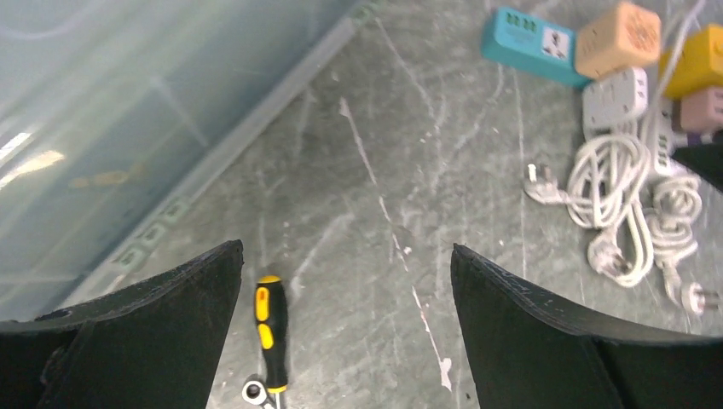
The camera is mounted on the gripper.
1. If someone said the white plug at pixel <615, 95> is to the right of the black-and-yellow screwdriver at pixel <269, 300> in this photo, would they be wrong? Return JSON.
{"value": "no"}
2. Plotting raw top-origin pixel (x, y) centers on a standard y-up chart, which point sits nearer the chart's bottom, the white plug at pixel <615, 95> or the black-and-yellow screwdriver at pixel <269, 300>? Return JSON.
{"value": "the white plug"}
3. If the camera photo were rotated 360 degrees, which side of the black-and-yellow screwdriver at pixel <269, 300> would the white plug at pixel <615, 95> appear on: right or left? Return JSON.
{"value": "right"}
4. Does a leftward nudge carry the tan cube socket at pixel <618, 40> away from the centre or toward the centre of the image? Return JSON.
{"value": "toward the centre"}
